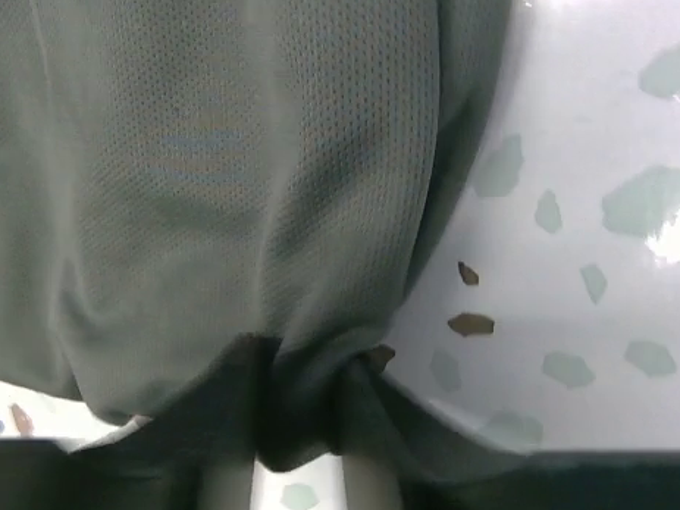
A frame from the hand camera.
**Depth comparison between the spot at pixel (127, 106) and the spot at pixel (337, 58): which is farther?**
spot at pixel (127, 106)

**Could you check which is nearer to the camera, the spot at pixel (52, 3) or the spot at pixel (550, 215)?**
spot at pixel (550, 215)

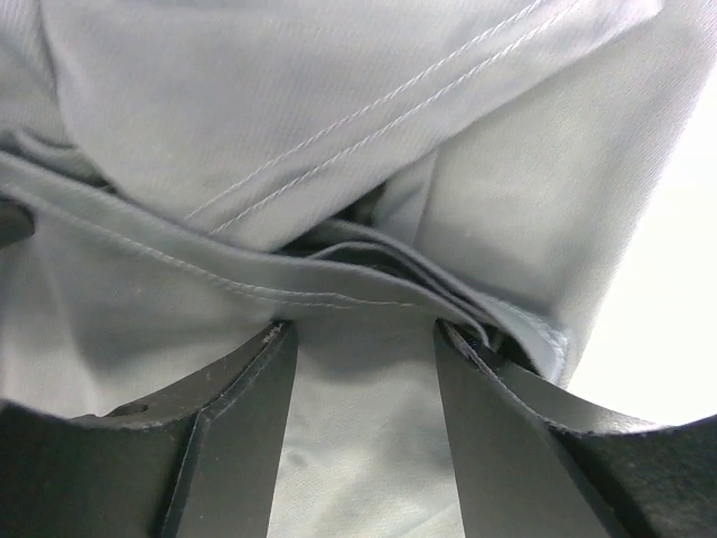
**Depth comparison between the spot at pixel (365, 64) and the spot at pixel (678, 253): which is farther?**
spot at pixel (678, 253)

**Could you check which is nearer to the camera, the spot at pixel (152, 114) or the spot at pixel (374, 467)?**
spot at pixel (152, 114)

